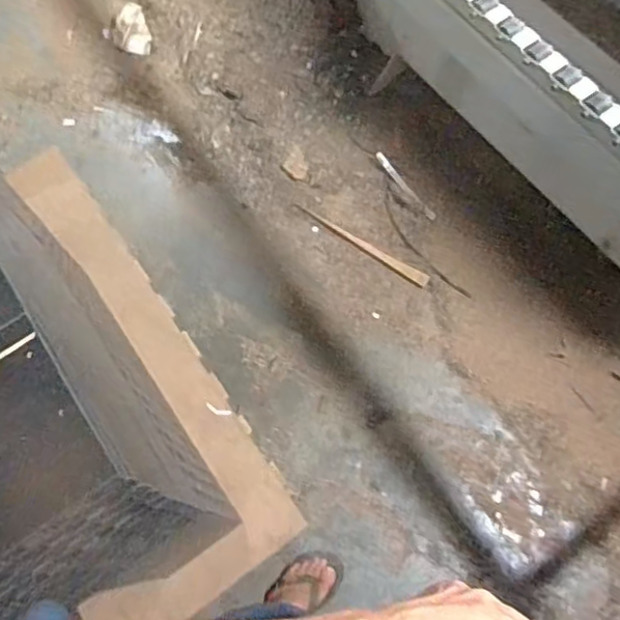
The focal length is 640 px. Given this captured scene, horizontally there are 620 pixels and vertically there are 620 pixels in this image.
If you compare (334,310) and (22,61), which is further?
(22,61)

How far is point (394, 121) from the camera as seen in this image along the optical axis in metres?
1.814

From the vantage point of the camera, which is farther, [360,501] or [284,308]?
[284,308]

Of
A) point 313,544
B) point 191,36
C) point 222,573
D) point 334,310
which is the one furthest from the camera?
point 191,36

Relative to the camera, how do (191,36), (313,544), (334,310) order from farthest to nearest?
(191,36)
(334,310)
(313,544)

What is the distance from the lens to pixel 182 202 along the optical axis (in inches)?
71.67

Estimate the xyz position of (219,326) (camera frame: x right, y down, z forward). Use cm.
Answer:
(-23.6, 4.1, 164.9)

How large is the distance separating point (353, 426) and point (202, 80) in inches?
43.61

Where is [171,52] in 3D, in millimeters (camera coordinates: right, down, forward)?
(-440, -819, 1964)

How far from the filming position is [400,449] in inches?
60.77

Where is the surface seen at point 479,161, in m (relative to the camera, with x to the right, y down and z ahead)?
(0.457, -0.402, 1.708)

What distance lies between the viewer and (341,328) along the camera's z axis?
5.406ft

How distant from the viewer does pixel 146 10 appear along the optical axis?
2043 millimetres

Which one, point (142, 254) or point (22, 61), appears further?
point (22, 61)

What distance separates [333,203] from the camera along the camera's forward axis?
1.757 metres

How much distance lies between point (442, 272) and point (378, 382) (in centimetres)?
34.1

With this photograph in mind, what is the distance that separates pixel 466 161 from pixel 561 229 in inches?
12.32

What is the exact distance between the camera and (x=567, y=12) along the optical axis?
4.173ft

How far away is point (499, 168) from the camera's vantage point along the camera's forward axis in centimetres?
168.6

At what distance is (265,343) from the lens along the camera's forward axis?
162.3cm

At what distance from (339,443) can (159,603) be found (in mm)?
523

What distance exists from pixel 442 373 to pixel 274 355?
1.382 feet

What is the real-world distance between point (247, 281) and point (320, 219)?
271 millimetres
